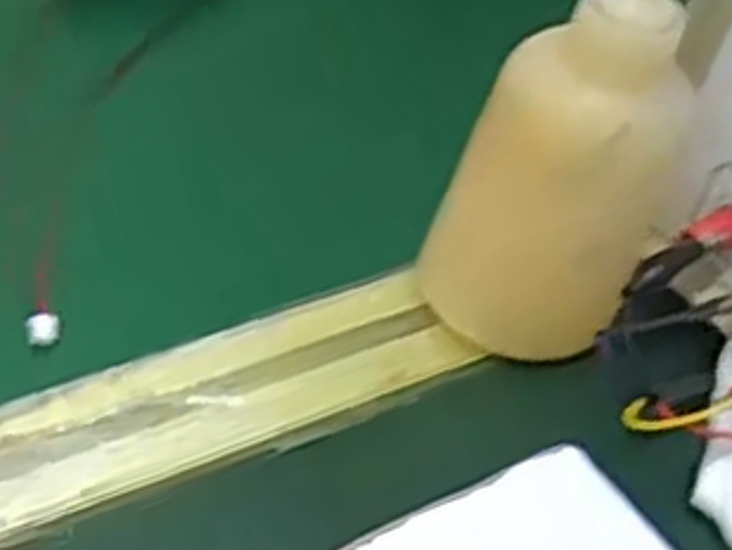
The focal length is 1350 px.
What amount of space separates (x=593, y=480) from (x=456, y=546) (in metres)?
0.049

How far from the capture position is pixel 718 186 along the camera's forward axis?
454 mm

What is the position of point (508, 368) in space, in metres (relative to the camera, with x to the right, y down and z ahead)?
(0.044, 0.030, 0.443)

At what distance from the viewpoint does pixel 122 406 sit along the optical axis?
393mm

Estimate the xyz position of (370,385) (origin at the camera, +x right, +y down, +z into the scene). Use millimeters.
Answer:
(1, 34, 425)

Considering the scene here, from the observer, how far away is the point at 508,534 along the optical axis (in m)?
0.367

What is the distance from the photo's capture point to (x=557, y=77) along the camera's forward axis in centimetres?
40.1

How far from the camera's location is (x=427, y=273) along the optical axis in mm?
451

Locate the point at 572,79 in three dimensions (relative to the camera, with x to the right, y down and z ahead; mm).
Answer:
(57, -55, 399)

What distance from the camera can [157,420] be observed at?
0.393m

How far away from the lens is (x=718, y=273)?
45.8cm

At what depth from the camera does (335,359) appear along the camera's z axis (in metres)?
0.430

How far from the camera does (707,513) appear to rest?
1.342 ft

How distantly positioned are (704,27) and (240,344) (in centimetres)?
17.2
